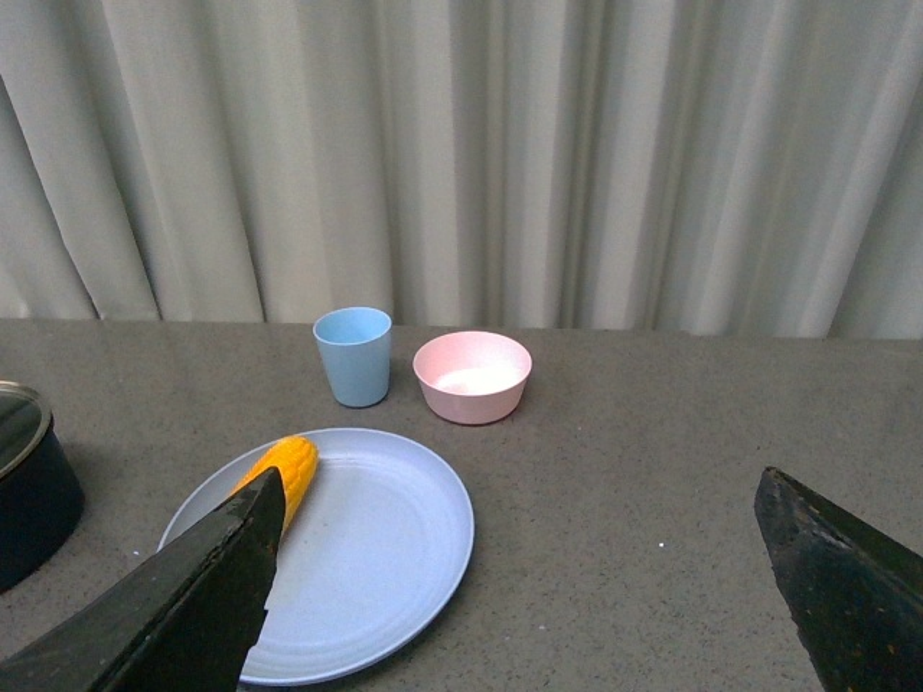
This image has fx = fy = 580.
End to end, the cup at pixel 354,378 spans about 105 mm.
